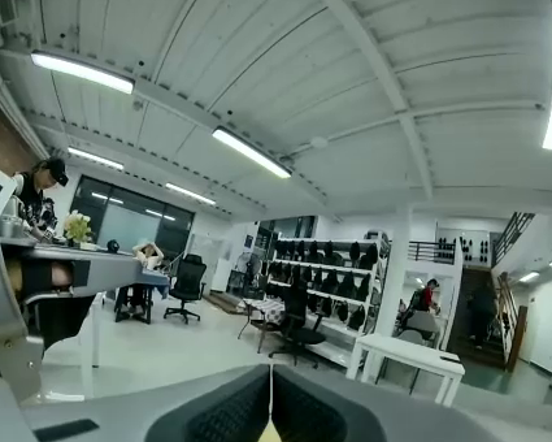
> I want to know how far point 359,160 is from the camera. Reply in plain English.
Point 359,160 sits about 2.69 meters away.
> If you measured from the camera, would point 309,211 or point 426,135 be closer? Reply in plain English.
I'd say point 426,135.
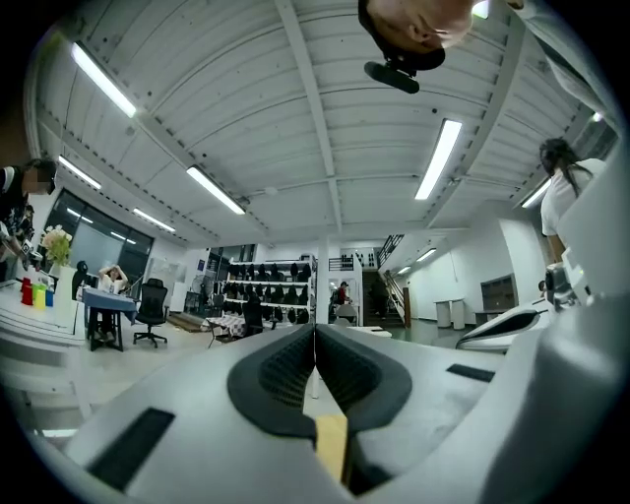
> I want to know how far point 423,237 is from the camera. Reply in plain English.
Point 423,237 sits about 3.73 meters away.
> If you measured from the camera, would point 378,124 or point 305,283 be closer? Reply in plain English.
I'd say point 378,124.
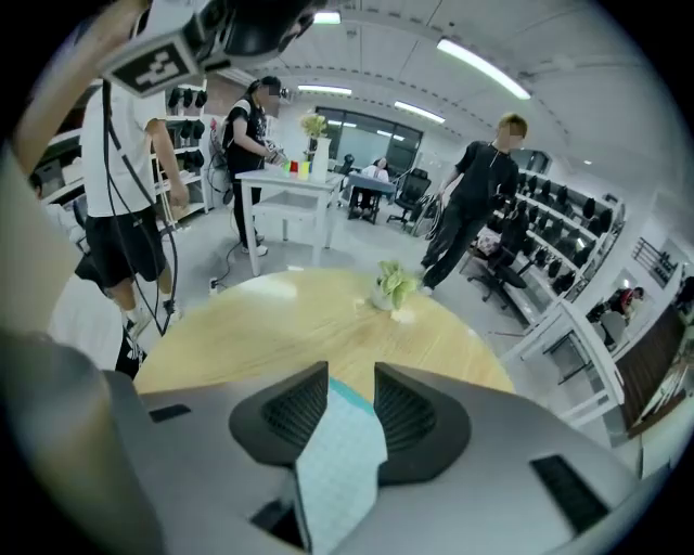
> I want to know how far point 437,315 is from the camera. Reply in plain English.
Point 437,315 sits about 0.31 meters away.
> If you measured from the camera, would point 408,242 or point 383,248 be closer? Reply in plain English.
I'd say point 383,248.
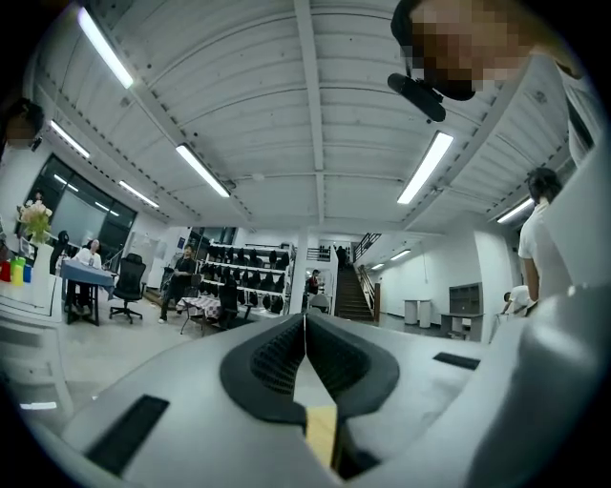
> I want to know how far point 416,307 is from the camera. Reply in plain English.
Point 416,307 sits about 3.52 meters away.
> If you measured from the camera, would point 245,165 or point 299,213 be closer? Reply in plain English.
I'd say point 245,165.
